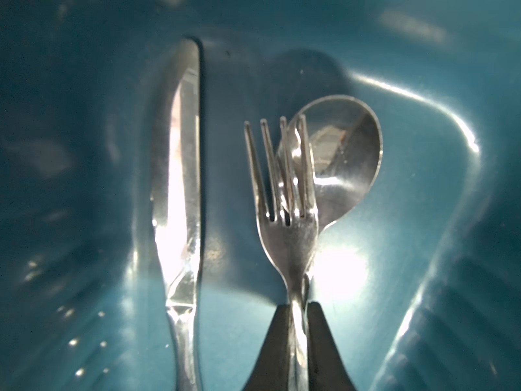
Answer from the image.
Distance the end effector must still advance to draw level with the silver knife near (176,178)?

Around 0.011 meters to go.

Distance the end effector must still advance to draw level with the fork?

Around 0.006 meters to go.

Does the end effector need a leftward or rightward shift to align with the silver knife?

I'd say left.

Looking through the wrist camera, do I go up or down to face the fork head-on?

Should be up.

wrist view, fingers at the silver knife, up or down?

Go up to aim at the silver knife.

